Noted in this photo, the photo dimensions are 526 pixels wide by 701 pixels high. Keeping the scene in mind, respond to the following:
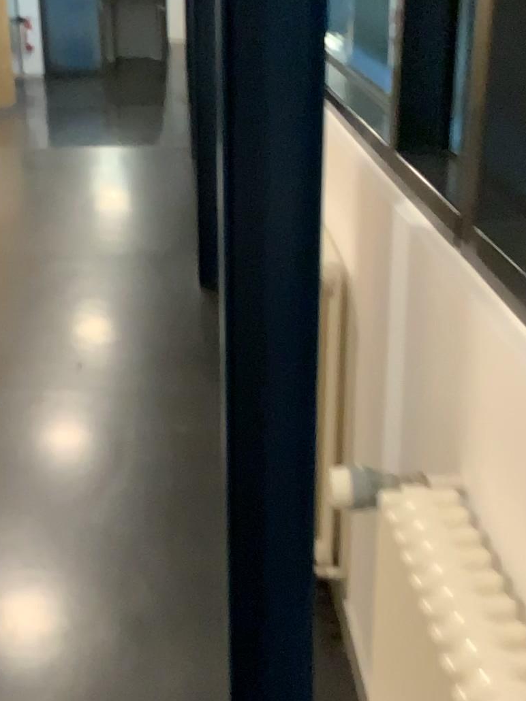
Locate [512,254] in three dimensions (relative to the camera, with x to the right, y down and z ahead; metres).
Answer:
(0.30, -0.11, 1.33)

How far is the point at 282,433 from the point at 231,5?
2.21ft

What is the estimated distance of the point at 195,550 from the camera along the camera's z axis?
9.28 ft

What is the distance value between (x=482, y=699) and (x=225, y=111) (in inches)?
41.0

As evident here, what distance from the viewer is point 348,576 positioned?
2158mm

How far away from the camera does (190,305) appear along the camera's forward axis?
4668 mm

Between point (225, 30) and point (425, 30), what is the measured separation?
38 centimetres

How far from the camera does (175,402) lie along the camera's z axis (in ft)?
12.3

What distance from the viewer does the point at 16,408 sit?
3.73 meters

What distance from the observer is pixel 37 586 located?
2.67 meters

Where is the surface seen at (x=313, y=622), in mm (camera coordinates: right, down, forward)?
(114, 617, 2466)

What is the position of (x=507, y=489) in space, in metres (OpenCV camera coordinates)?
(0.26, 0.15, 1.18)

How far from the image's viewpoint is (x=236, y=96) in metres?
1.66

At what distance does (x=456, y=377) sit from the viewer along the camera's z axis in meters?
1.47

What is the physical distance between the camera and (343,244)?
181 cm
